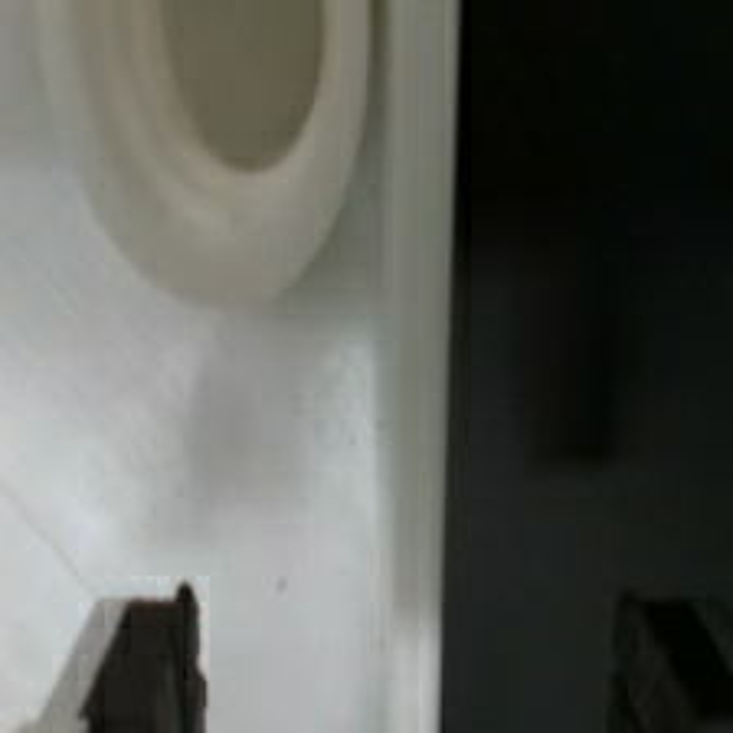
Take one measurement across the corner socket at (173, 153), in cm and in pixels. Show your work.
Physical size ≈ 4.3 cm
Edges: (70, 153), (358, 153)
Size in the image = 358 - 70 = 288 px
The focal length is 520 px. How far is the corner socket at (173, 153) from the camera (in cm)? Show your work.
Depth = focal length × physical size / size in the image = 520 × 4.3 / 288 = 7.8 cm
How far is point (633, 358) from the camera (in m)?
0.093
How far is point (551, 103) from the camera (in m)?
0.083
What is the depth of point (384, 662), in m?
0.105
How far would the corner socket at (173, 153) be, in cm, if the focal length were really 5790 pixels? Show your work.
Depth = focal length × physical size / size in the image = 5790 × 4.3 / 288 = 86.4 cm
